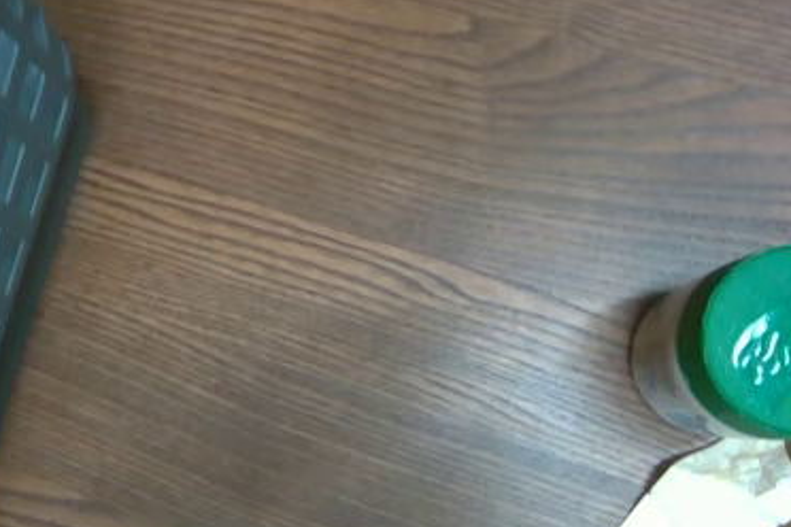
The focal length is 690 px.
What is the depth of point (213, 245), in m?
0.341
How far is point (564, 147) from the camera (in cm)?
32.7
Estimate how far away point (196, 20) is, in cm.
35.7
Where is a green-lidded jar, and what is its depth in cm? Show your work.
Pixel: (768, 355)
Opposite edges: (770, 249), (770, 436)
Apparent size = 436 - 249 = 187 px
Physical size ~ 6.2 cm
Distance from the camera = focal length * physical size / apparent size = 690 * 6.2 / 187 = 22.9 cm
